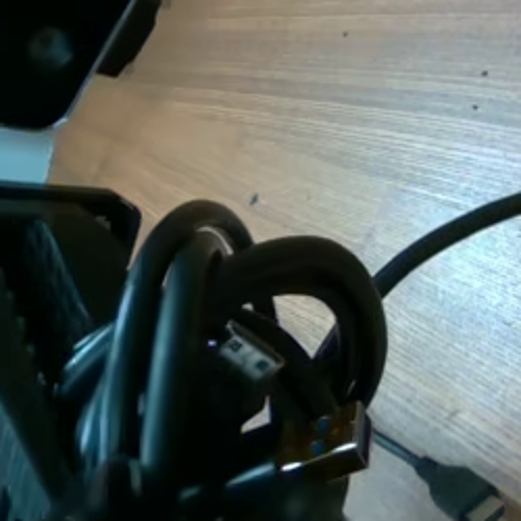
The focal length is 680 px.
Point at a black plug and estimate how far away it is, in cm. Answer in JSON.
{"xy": [465, 497], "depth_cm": 29.2}
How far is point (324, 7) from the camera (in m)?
0.51
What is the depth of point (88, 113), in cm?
76.8
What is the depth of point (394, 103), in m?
0.41
